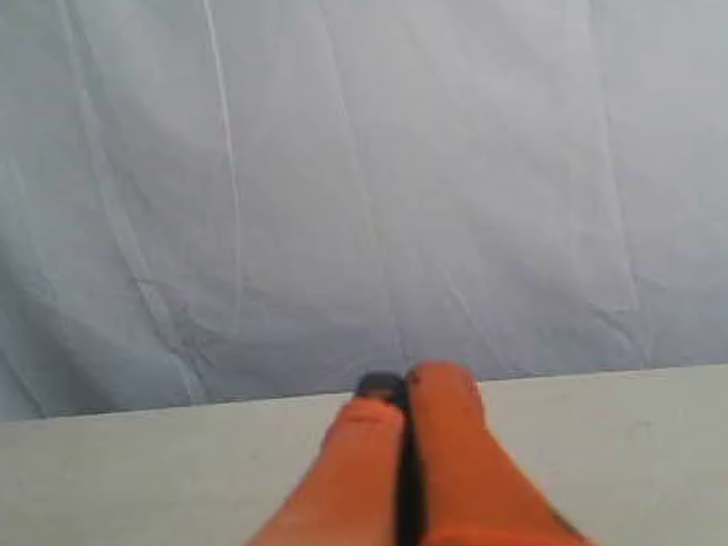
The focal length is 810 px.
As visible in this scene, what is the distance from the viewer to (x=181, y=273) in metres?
0.814

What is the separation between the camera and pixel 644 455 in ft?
1.876

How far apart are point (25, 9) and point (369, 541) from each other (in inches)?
29.67

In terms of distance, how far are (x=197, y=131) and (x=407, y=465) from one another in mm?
693

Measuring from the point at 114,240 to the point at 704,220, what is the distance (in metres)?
0.552

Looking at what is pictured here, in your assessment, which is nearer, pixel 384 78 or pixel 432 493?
pixel 432 493

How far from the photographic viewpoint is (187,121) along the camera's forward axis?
750mm

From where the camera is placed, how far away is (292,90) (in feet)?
2.381

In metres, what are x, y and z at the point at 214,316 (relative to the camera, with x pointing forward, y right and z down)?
(0.827, -0.149, 0.043)

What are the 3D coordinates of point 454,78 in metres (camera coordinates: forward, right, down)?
(0.701, 0.079, -0.170)

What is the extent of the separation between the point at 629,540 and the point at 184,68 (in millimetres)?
524

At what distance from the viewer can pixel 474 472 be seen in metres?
0.087

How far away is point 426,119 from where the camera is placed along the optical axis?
0.719m

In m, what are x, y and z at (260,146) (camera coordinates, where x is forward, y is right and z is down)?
(0.750, -0.095, -0.117)

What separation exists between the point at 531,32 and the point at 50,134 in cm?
45.2

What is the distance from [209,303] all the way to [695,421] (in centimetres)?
46.0

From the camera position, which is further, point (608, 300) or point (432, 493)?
point (608, 300)

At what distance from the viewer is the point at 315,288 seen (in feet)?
2.623

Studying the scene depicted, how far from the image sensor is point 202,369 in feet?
2.792

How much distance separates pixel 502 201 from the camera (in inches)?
28.98

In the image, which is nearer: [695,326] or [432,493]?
[432,493]
